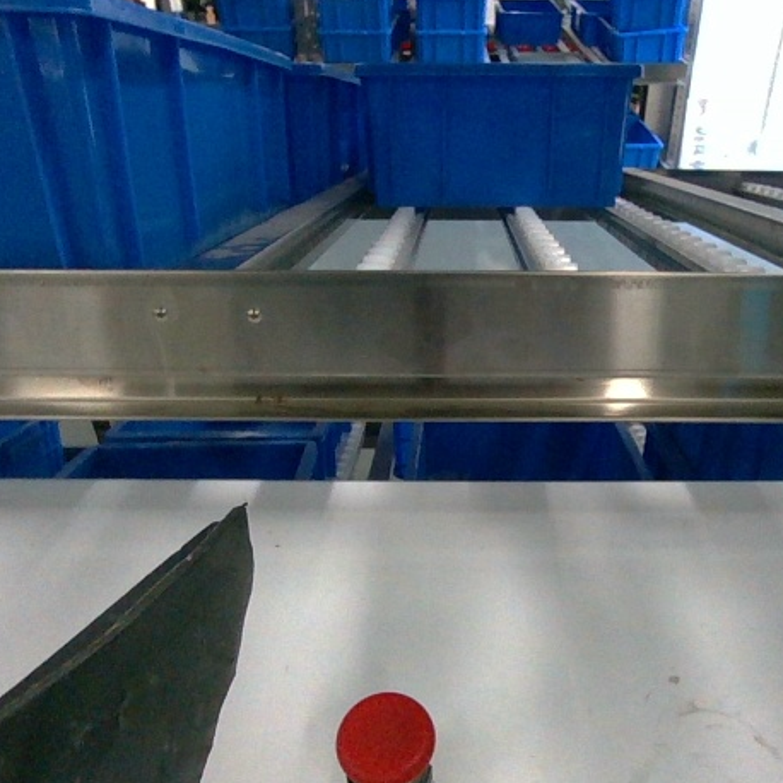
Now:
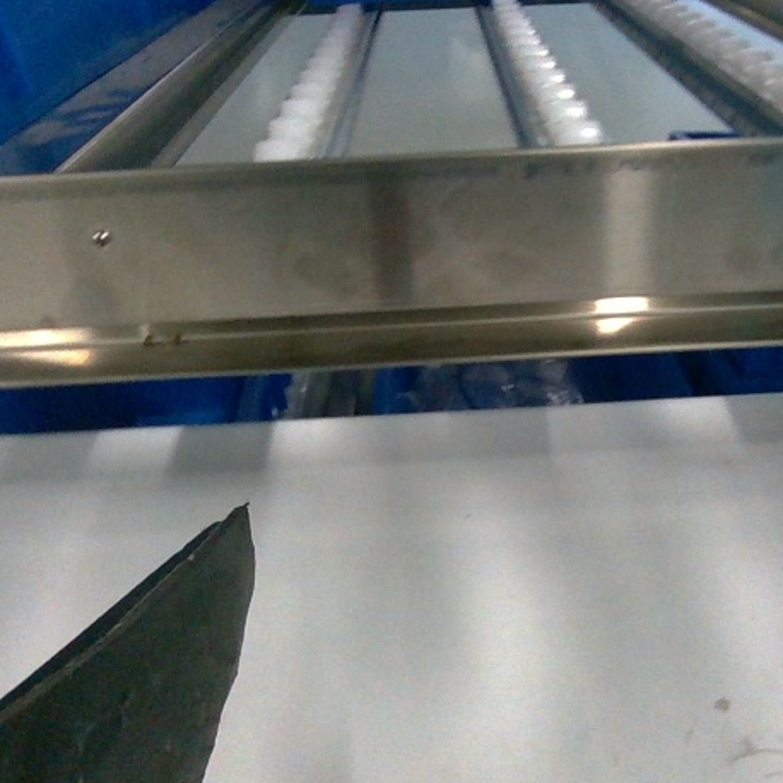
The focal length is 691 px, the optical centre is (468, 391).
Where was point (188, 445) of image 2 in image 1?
[267, 492]
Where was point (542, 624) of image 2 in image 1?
[536, 621]
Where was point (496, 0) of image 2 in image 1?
[518, 209]
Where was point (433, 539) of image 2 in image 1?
[454, 562]
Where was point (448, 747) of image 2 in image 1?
[460, 695]
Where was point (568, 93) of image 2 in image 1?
[568, 260]
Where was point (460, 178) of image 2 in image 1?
[491, 286]
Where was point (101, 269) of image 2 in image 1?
[250, 333]
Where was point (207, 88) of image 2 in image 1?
[307, 247]
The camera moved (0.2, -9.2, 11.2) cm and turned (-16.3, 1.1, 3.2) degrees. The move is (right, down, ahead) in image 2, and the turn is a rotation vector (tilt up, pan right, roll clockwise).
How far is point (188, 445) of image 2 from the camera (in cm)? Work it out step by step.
Same point in image 1: (267, 492)
Lens distortion: small
Corrected for the turn = (267, 492) rotated by (16.3, -1.1, -3.2) degrees = (254, 306)
Parallax in y = 306 - 445 = -139 px
Pixels from centre = 306 - 391 = -85 px
Depth = (focal length * move down - pixels from centre * move ahead) / parallax = (691 * (-9.2) - (-85) * 11.2) / (-139) = (-6357.2 - (-952)) / (-139) = -5405.2 / (-139) = 38.9 cm
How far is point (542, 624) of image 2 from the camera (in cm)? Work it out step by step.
Same point in image 1: (536, 621)
Lens distortion: small
Corrected for the turn = (536, 621) rotated by (16.3, -1.1, -3.2) degrees = (526, 413)
Parallax in y = 413 - 624 = -211 px
Pixels from centre = 413 - 391 = 22 px
Depth = (focal length * move down - pixels from centre * move ahead) / parallax = (691 * (-9.2) - 22 * 11.2) / (-211) = (-6357.2 - 246.4) / (-211) = -6603.6 / (-211) = 31.3 cm
